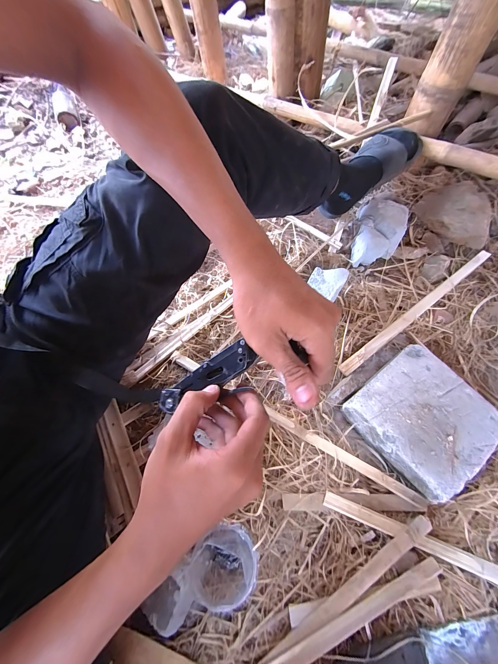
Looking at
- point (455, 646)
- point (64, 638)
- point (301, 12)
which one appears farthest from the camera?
point (301, 12)

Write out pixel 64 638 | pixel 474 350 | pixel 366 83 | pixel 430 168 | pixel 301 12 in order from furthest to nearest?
pixel 366 83
pixel 430 168
pixel 301 12
pixel 474 350
pixel 64 638

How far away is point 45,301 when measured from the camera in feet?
1.108

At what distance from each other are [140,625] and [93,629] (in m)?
0.272

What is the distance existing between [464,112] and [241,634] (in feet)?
5.586

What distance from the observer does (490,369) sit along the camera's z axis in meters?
0.579

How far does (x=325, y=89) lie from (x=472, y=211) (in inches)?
30.36

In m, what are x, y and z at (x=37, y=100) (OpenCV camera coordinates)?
(-0.864, -0.952, 1.040)

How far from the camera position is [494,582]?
1.251 feet

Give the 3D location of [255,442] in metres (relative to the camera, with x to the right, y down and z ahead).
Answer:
(0.006, 0.085, 0.208)

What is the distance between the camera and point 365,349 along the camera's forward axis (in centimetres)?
56.2

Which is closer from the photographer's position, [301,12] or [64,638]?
[64,638]

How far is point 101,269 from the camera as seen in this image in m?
0.309

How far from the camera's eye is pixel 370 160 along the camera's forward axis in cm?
57.8

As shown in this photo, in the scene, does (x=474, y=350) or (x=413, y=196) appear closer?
(x=474, y=350)

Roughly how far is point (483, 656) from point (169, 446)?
498 mm

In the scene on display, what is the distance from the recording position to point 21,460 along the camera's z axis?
1.034ft

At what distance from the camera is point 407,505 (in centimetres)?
44.1

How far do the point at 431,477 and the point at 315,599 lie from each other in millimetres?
244

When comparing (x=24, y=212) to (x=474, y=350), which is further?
(x=24, y=212)

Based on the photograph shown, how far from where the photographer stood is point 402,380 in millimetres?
476

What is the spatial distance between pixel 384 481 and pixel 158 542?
15.77 inches

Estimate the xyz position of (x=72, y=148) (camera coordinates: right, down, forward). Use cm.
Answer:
(-63.6, -66.7, 92.4)
